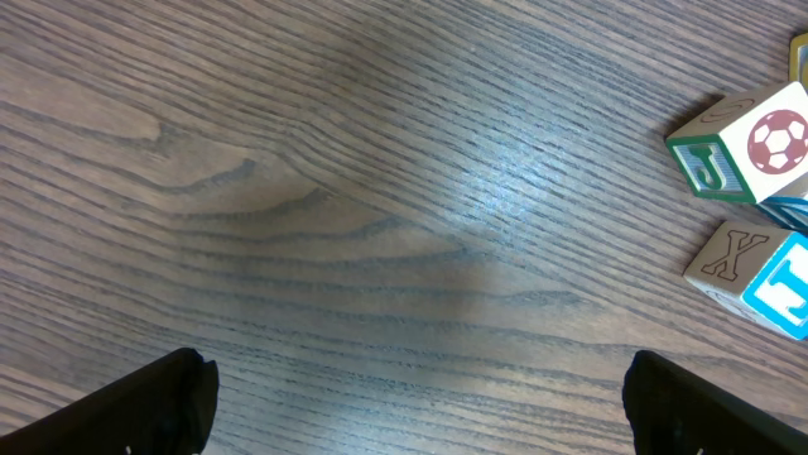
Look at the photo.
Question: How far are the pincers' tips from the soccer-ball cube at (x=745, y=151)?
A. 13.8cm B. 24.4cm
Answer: A

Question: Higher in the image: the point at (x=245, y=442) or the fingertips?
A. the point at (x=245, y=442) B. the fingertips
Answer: B

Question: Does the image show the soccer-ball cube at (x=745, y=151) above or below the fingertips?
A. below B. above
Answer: B

